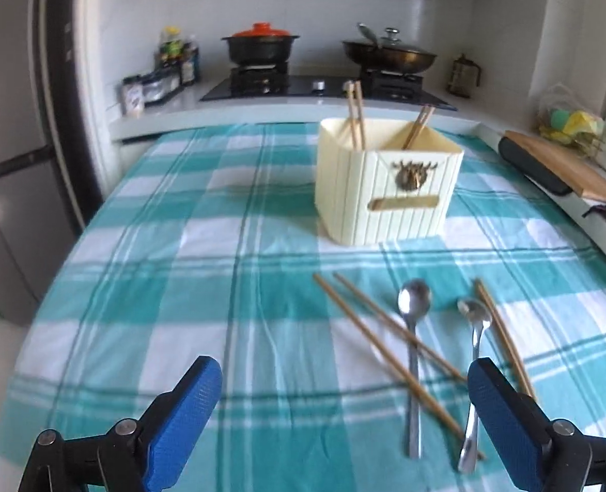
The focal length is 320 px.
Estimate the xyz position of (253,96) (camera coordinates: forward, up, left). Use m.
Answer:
(0.810, 0.414, 0.146)

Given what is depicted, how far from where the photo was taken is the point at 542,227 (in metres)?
0.436

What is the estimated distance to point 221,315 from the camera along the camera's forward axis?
0.298m

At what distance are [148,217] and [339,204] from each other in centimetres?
28.1

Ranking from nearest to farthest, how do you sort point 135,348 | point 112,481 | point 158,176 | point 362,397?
point 112,481 → point 362,397 → point 135,348 → point 158,176

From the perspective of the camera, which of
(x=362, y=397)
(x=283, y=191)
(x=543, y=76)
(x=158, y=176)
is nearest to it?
(x=362, y=397)

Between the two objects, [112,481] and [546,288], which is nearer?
[112,481]

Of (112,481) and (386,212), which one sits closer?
(112,481)

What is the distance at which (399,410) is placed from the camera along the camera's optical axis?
8.63 inches

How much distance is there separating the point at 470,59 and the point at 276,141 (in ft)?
3.316

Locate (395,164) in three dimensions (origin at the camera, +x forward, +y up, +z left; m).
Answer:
(0.320, 0.087, -0.095)

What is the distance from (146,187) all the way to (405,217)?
16.97 inches

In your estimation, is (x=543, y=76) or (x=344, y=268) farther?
(x=543, y=76)

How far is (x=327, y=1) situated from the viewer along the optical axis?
0.988 meters

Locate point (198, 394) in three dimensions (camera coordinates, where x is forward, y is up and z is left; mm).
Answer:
(96, -49, 37)

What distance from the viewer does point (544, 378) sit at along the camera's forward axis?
22.6 centimetres

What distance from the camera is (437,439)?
19.5 centimetres

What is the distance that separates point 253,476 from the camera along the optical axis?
179 mm

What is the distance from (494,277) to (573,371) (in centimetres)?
15.6

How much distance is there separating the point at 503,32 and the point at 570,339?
1.147m

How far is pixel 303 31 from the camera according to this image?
41.94 inches

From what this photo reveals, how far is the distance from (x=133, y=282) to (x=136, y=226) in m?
0.118

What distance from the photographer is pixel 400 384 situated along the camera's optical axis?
0.778 ft
